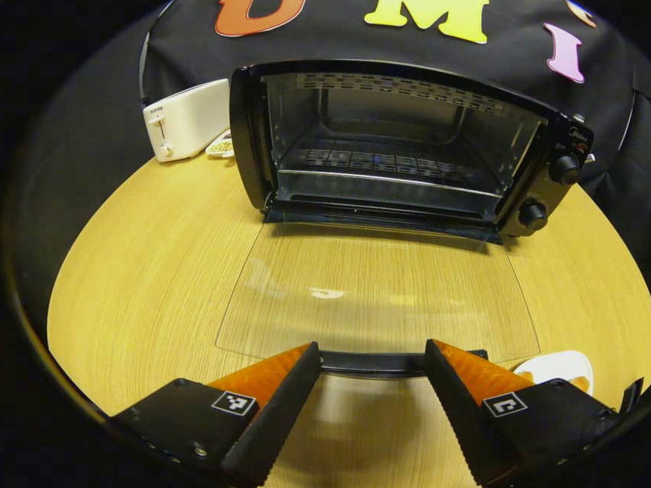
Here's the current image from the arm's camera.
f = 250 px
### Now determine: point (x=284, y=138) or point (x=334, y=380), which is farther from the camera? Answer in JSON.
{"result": "point (x=284, y=138)"}

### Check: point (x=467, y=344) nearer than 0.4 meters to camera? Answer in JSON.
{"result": true}

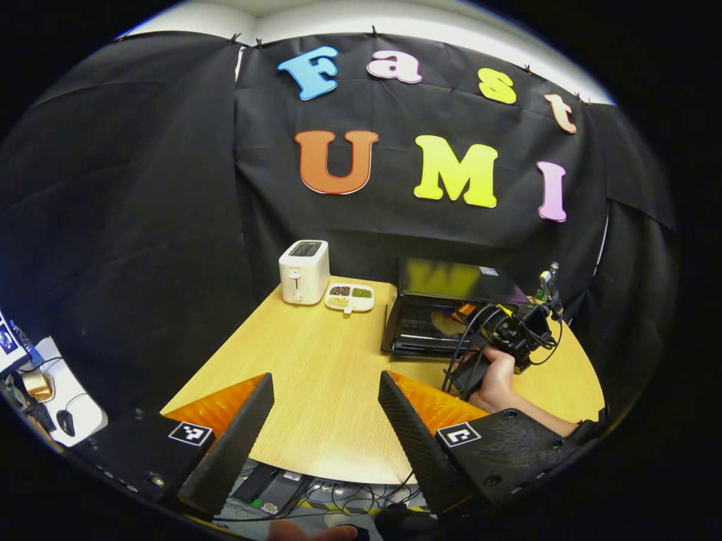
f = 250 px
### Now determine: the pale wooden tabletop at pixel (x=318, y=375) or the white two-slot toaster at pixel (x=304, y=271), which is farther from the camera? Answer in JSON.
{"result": "white two-slot toaster"}

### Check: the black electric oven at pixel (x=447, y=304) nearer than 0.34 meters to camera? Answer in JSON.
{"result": false}

